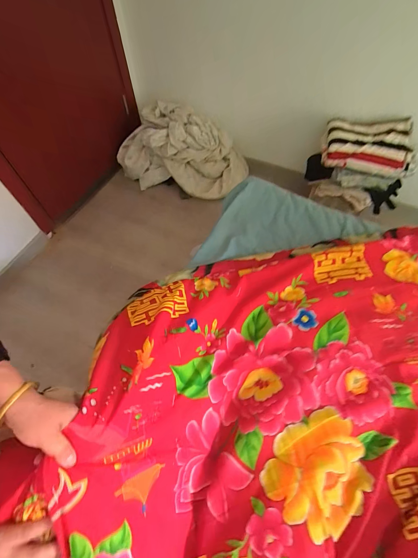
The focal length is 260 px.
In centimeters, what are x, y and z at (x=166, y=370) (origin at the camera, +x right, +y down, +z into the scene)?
(-8.1, 17.3, 49.8)

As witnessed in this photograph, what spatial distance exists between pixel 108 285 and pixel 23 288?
41.3 cm

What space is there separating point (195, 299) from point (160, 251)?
0.735 metres

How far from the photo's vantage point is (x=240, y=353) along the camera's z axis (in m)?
0.618

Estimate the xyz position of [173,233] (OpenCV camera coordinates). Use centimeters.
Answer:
(-18.4, -23.5, 136.9)

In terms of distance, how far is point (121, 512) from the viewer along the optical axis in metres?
0.368

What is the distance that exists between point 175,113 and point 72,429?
1.377 meters

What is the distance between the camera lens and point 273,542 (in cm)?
44.3

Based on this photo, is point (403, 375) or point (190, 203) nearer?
point (403, 375)

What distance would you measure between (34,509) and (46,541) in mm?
47

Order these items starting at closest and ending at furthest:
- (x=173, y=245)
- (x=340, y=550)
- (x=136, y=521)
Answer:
1. (x=136, y=521)
2. (x=340, y=550)
3. (x=173, y=245)

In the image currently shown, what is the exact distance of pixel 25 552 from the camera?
1.088 feet

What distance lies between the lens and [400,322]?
66.1 cm

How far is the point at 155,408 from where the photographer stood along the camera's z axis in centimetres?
46.2

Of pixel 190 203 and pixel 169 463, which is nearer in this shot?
pixel 169 463

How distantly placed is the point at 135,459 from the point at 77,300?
988mm

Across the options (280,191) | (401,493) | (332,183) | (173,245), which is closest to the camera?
(401,493)

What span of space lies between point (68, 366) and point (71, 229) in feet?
2.369

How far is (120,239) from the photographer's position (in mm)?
1370

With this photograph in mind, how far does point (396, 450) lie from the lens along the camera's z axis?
542 mm

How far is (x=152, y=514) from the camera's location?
418 millimetres

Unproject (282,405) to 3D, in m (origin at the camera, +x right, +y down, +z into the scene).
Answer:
(0.152, 0.263, 0.550)

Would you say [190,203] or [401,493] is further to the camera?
[190,203]
